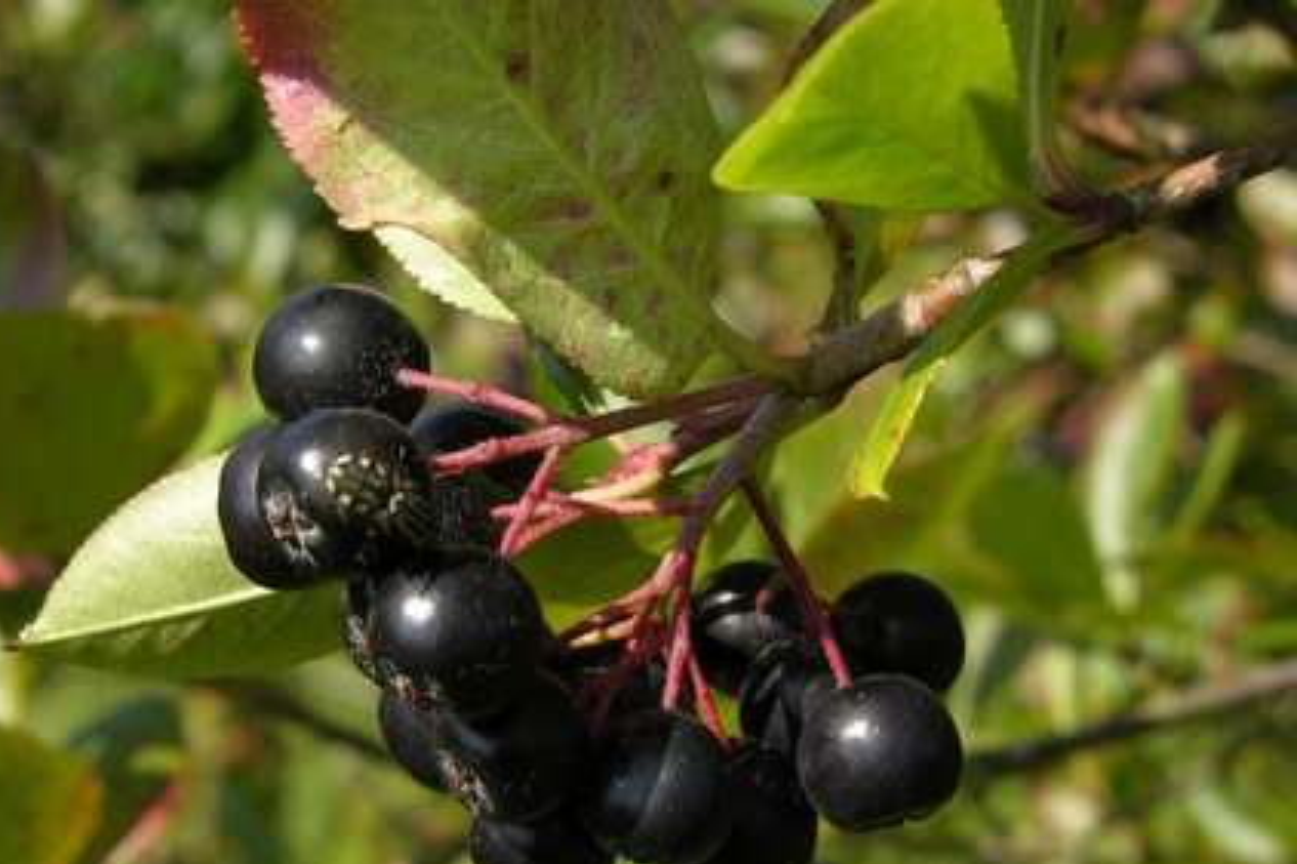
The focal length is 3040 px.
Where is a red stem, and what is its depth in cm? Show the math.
Pixel: (800, 582)
Edges: (748, 478), (849, 684)
Size in pixels = √((849 - 748)² + (684 - 478)²) = 229 px
True size ≈ 1.5 cm
Depth = focal length · true size / size in pixels = 3040 · 1.5 / 229 = 19.9 cm
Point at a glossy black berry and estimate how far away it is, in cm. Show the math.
Pixel: (459, 631)
Edges: (376, 601), (539, 659)
Size in pixels = √((539 - 376)² + (659 - 601)²) = 173 px
True size ≈ 1.0 cm
Depth = focal length · true size / size in pixels = 3040 · 1.0 / 173 = 17.6 cm
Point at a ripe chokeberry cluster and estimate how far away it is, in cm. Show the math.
Pixel: (600, 681)
Edges: (250, 435), (895, 822)
Size in pixels = √((895 - 250)² + (822 - 435)²) = 752 px
True size ≈ 4.7 cm
Depth = focal length · true size / size in pixels = 3040 · 4.7 / 752 = 19.0 cm
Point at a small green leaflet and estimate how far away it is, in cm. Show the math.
Pixel: (938, 358)
Edges: (852, 490), (1049, 229)
Size in pixels = √((1049 - 852)² + (490 - 229)²) = 327 px
True size ≈ 1.9 cm
Depth = focal length · true size / size in pixels = 3040 · 1.9 / 327 = 17.7 cm
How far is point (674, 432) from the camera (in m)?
0.191
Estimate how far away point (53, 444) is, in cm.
26.9
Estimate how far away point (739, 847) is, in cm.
19.5
